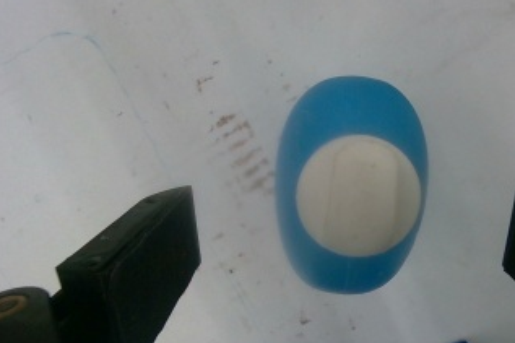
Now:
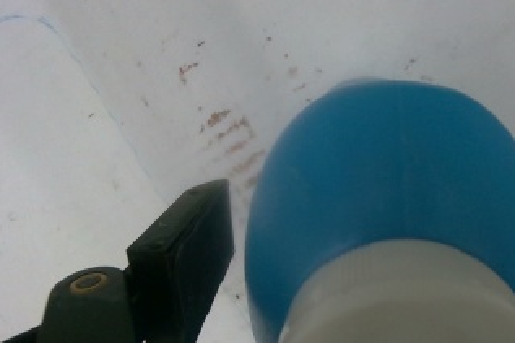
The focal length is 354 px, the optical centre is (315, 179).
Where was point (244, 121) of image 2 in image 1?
[246, 123]
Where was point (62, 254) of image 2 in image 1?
[80, 232]
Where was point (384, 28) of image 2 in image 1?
[357, 58]
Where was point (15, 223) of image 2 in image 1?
[40, 203]
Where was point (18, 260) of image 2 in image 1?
[39, 237]
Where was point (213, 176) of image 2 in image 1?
[217, 167]
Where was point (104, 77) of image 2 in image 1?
[134, 84]
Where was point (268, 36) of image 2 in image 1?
[269, 59]
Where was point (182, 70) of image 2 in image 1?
[199, 82]
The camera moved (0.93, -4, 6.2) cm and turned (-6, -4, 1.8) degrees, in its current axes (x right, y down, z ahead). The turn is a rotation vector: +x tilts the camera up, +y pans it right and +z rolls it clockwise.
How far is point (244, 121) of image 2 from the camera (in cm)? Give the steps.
Same point in image 1: (246, 123)
Lens distortion: small
Without the rotation = (246, 123) rotated by (6, 4, -1.8) degrees = (268, 87)
Disparity in y = 87 − 121 = -34 px
Pixels from centre = 87 − 179 = -92 px
Depth = (focal length × move down − pixels from centre × move ahead) / disparity = (354 × (-4) − (-92) × 6.2) / (-34) = (-1416 − (-570.4)) / (-34) = -845.6 / (-34) = 24.9 cm
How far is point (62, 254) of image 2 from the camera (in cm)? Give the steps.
Same point in image 1: (80, 232)
Lens distortion: small
Without the rotation = (80, 232) rotated by (6, 4, -1.8) degrees = (117, 200)
Disparity in x = 117 − 62 = 55 px
Pixels from centre = 117 − 315 = -198 px
Depth = (focal length × move right − pixels from centre × move ahead) / disparity = (354 × 0.93 − (-198) × 6.2) / 55 = (329.22 − (-1227.6)) / 55 = 1556.82 / 55 = 28.3 cm
